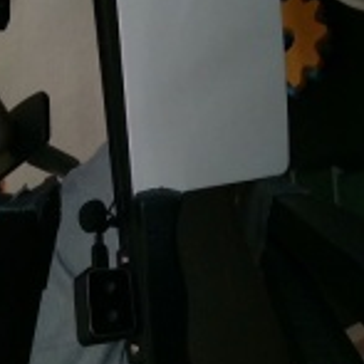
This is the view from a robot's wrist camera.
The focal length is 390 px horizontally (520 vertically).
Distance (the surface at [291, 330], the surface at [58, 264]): 55.4 centimeters
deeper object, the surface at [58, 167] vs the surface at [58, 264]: The surface at [58, 167]
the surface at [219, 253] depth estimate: 30.1 centimeters
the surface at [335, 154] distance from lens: 25.2 centimeters
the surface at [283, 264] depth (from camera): 12.6 centimeters
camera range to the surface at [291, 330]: 12.0 centimeters
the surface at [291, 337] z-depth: 12.1 centimeters
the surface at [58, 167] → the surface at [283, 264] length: 73.7 centimeters
